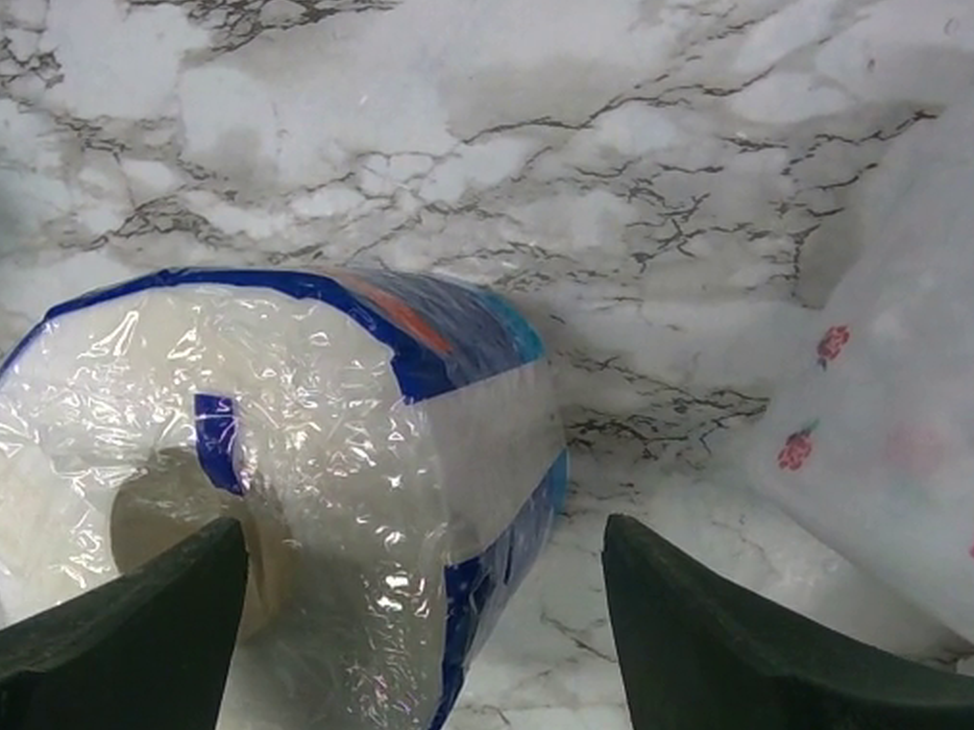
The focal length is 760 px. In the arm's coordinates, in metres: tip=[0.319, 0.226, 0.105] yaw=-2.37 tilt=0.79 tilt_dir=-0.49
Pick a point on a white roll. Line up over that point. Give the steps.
White roll: at (362, 415)
Where the gripper would land: (423, 534)
Error right in the image ≈ -0.002 m
Error up in the image ≈ 0.026 m
Image right, in the arm's axes = (cos(yaw), sin(yaw)) = (cos(-2.37), sin(-2.37)) = (-0.717, -0.697)
Image up, in the arm's axes = (-sin(yaw), cos(yaw)) = (0.697, -0.717)
Move = error right × image right + error up × image up = -0.002 × (-0.717, -0.697) + 0.026 × (0.697, -0.717) = (0.020, -0.017) m
Goal = tip + move = (0.319, 0.226) + (0.020, -0.017) = (0.339, 0.209) m
Distance to move = √(0.020² + (-0.017)²) = 0.026 m
Already lined up (within 0.02 m)? 0.026 ≥ 0.02, so no
